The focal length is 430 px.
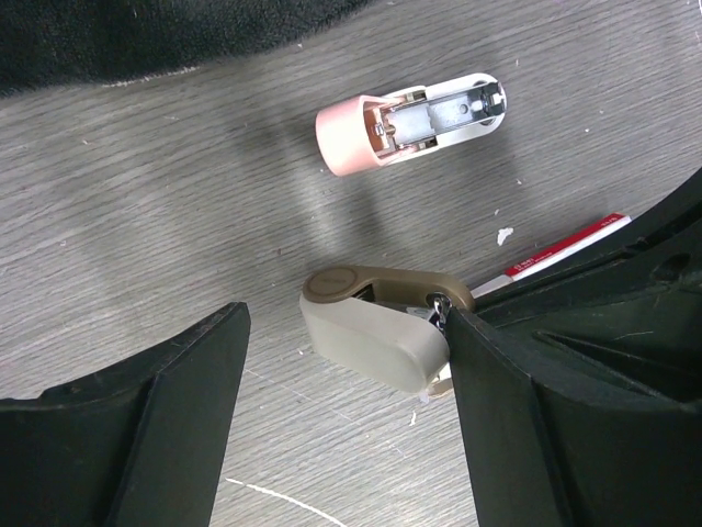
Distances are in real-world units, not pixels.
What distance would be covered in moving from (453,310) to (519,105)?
0.399 ft

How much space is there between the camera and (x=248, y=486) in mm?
213

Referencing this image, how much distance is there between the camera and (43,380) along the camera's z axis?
0.606ft

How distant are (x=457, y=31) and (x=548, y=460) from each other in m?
0.18

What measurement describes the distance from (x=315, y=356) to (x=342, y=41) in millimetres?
143

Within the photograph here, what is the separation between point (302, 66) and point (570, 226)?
0.513 feet

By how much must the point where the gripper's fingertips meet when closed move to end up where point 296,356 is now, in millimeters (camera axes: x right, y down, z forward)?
(-24, 27, 57)

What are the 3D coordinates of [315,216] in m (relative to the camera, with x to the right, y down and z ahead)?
(-0.016, -0.022, 0.196)

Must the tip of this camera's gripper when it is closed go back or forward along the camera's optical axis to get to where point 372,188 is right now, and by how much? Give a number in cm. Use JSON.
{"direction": "forward", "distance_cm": 4.9}

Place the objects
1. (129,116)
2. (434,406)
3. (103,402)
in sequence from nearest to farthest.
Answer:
(103,402) < (129,116) < (434,406)

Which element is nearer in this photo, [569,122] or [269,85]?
[269,85]

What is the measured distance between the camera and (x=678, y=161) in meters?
0.23

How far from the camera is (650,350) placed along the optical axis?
0.406ft

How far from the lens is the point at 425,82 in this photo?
7.68 inches

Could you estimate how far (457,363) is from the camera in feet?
0.44

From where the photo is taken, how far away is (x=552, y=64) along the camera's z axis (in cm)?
20.6

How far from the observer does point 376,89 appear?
0.19 m

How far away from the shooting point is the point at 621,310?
0.394 feet

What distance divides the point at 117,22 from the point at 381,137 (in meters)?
0.09

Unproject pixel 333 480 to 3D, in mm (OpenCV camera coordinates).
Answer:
(-9, 112, 223)

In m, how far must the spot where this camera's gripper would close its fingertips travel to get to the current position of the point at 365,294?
0.02

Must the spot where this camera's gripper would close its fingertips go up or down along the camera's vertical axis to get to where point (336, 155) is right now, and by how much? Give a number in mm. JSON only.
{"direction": "up", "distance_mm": 50}

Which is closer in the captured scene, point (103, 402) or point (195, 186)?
point (103, 402)

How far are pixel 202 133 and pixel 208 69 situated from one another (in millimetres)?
26

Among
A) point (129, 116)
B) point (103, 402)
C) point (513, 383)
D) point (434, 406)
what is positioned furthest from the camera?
point (434, 406)

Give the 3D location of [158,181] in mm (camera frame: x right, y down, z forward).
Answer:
(-81, -35, 180)

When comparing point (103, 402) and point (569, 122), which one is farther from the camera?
point (569, 122)
